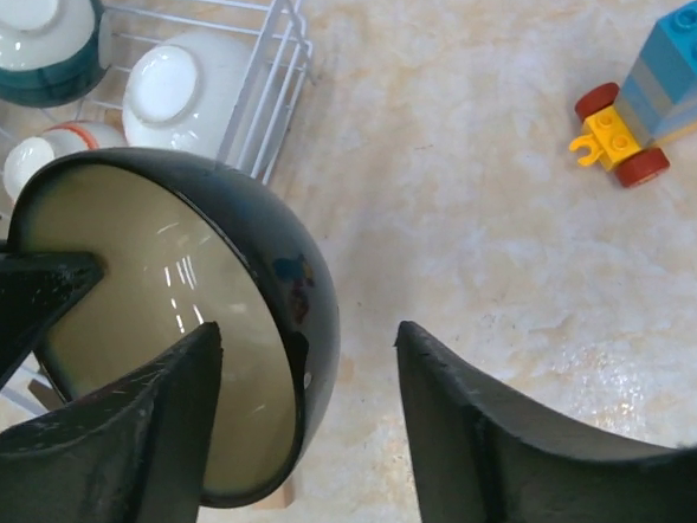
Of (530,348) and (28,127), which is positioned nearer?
(530,348)

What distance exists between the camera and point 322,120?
387 millimetres

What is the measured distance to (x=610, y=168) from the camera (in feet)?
1.038

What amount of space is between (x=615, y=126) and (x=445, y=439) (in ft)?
0.914

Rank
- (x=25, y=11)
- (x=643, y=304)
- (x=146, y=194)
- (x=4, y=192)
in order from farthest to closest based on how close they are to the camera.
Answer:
(x=4, y=192) → (x=25, y=11) → (x=643, y=304) → (x=146, y=194)

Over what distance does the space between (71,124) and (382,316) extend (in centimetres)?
27.0

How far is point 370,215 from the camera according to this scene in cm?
36.6

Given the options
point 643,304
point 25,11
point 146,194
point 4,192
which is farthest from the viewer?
point 4,192

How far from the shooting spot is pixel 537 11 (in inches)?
14.08

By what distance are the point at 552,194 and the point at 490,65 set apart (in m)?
0.101

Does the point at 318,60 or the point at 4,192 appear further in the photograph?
the point at 4,192

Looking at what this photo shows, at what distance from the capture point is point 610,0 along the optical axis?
1.137 ft

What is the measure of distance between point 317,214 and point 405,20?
0.159 m

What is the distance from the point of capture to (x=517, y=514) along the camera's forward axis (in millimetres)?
63

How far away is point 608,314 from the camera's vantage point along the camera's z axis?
1.046 feet

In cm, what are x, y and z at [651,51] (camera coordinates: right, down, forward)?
(14.1, -9.8, 24.3)

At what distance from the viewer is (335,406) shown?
35.3cm

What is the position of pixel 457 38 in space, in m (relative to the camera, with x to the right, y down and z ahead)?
(0.078, -0.160, 0.370)

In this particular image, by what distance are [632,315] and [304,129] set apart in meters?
0.255

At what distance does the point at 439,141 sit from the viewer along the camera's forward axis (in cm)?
36.2

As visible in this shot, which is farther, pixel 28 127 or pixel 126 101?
pixel 28 127

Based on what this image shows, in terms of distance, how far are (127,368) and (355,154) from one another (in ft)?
0.763

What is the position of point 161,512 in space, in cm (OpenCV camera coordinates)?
(-3.2, 4.3, 8.6)
